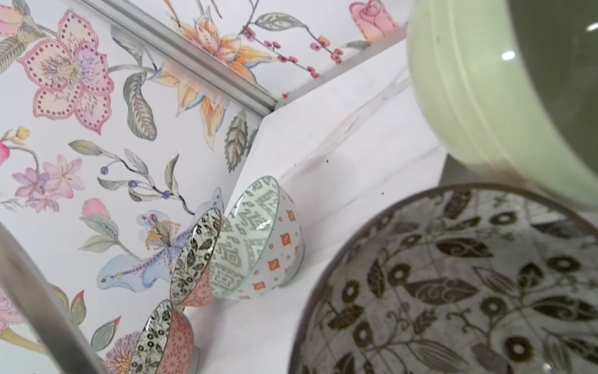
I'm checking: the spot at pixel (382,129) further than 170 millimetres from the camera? Yep.
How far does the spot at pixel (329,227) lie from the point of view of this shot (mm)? ~394 millimetres.
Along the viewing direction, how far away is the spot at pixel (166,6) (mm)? ~601 millimetres.
